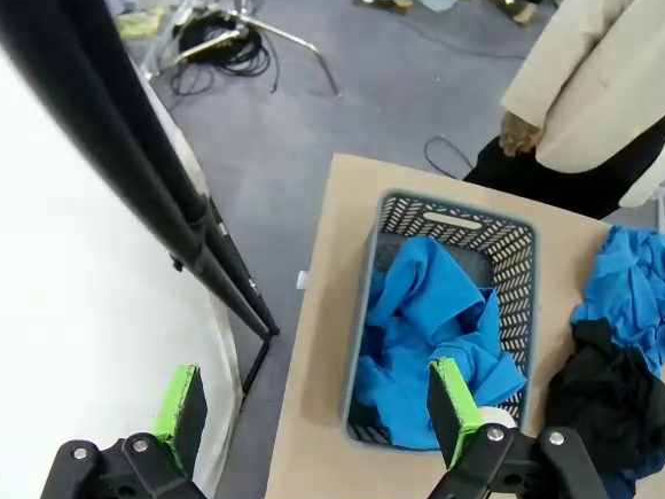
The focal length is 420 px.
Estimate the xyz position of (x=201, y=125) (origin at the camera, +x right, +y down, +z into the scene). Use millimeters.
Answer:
(-539, -508, 1607)

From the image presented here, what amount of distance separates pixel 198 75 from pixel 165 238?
167.0cm

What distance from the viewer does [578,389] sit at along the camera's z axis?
20.42 inches

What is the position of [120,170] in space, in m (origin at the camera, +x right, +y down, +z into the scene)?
(-0.106, -0.040, 0.188)

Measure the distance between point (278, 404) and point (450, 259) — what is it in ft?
3.438

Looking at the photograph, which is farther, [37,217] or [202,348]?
[202,348]

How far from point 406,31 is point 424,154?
0.718 metres

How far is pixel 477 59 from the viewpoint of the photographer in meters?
1.865

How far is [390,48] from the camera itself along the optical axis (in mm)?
1813

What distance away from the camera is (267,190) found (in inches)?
60.76

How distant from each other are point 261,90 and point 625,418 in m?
1.689

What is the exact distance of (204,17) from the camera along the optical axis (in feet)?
5.696

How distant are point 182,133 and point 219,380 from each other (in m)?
0.999

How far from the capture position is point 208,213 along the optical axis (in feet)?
1.190

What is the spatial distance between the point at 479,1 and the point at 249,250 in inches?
75.62

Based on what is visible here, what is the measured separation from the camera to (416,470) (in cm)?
52.3

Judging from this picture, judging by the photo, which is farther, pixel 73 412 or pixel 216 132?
pixel 216 132

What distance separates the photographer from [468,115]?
1750mm

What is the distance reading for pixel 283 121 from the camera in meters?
1.639

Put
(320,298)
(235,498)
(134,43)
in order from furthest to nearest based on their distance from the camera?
(134,43) > (235,498) > (320,298)

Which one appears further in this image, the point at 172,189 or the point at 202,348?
the point at 202,348

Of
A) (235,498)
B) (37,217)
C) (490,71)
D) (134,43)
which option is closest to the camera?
(37,217)

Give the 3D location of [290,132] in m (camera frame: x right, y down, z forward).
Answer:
(-0.168, -0.469, 1.626)
